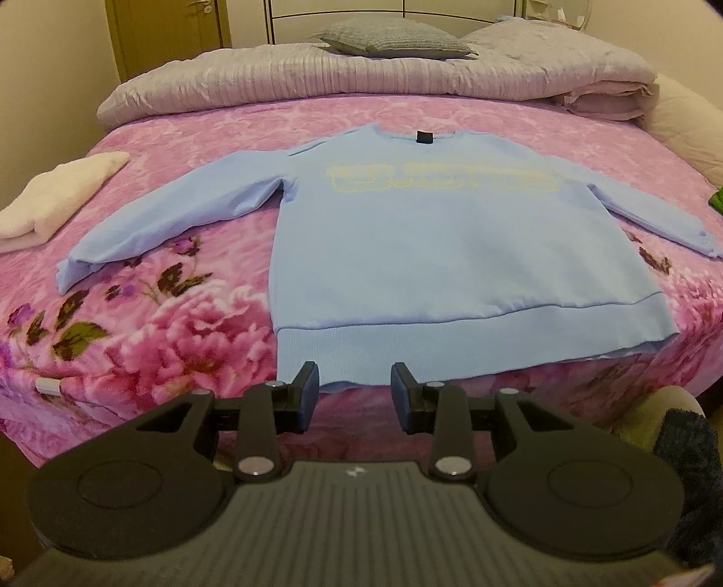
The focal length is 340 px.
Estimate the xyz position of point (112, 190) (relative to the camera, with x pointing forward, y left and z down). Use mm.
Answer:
(500, 466, -190)

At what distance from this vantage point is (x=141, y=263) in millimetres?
342

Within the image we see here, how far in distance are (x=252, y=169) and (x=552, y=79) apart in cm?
94.6

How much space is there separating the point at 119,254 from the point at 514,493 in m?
0.429

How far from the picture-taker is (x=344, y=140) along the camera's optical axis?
56.9cm

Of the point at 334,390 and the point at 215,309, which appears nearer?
the point at 334,390

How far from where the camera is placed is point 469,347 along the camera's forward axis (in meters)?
0.256

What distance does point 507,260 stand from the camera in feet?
1.079

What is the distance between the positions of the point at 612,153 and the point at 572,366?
738mm

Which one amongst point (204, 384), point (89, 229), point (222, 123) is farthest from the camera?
point (222, 123)

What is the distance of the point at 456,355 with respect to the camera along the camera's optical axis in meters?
0.252

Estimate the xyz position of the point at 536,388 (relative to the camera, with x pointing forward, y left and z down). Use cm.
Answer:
(26.5, -16.3, 8.9)

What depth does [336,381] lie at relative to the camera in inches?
9.43

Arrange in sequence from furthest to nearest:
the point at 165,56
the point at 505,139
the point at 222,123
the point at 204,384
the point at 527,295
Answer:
the point at 165,56
the point at 222,123
the point at 505,139
the point at 527,295
the point at 204,384

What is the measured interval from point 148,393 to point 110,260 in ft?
0.629

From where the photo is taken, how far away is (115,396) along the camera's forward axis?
232 millimetres

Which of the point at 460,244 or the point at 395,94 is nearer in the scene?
the point at 460,244

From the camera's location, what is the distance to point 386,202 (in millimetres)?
413

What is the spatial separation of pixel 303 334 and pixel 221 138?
0.590 metres

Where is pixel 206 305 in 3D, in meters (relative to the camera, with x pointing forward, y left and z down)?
(0.298, 0.142, 0.015)

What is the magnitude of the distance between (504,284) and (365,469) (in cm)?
27.9

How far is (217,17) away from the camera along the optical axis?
4.631 feet

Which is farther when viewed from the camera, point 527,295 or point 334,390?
point 527,295
